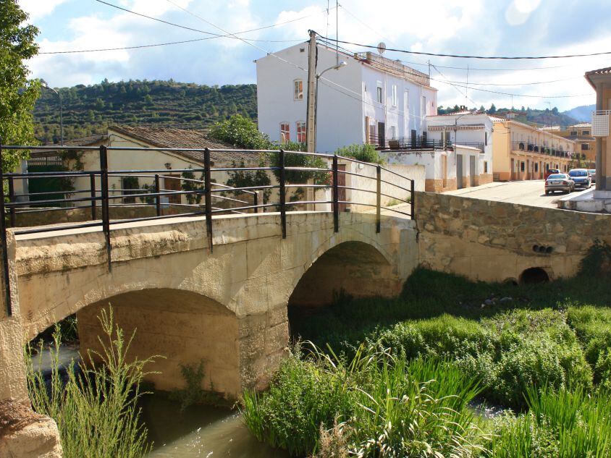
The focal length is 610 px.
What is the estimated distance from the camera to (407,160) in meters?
35.5

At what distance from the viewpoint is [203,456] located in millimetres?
7998

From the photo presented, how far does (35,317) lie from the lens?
5.69 m

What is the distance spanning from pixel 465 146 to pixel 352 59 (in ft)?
37.0

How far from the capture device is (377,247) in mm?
13135

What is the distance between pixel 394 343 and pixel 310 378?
126 inches

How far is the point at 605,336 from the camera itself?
10702 mm

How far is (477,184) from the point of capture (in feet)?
150

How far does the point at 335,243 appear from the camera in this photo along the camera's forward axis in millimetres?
11331

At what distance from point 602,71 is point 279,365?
2318 cm

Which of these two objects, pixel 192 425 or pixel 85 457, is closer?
pixel 85 457

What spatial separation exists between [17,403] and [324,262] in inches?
392

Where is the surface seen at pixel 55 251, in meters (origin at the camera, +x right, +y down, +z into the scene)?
(-2.36, 0.21, 5.85)

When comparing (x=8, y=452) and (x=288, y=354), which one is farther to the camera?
(x=288, y=354)

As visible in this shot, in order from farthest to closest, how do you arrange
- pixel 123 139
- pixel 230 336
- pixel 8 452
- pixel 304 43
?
pixel 304 43 > pixel 123 139 > pixel 230 336 > pixel 8 452

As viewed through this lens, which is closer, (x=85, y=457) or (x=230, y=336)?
(x=85, y=457)

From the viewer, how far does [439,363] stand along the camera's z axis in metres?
8.75

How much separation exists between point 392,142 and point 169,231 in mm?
31797

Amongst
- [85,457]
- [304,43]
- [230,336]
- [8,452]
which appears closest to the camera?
[8,452]

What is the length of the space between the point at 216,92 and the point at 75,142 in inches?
1718

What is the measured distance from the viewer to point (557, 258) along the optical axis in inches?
582

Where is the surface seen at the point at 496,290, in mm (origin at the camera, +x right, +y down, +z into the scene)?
(4518, 1458, 14303)

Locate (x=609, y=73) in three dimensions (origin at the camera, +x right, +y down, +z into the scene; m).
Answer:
(13.19, -6.76, 26.07)
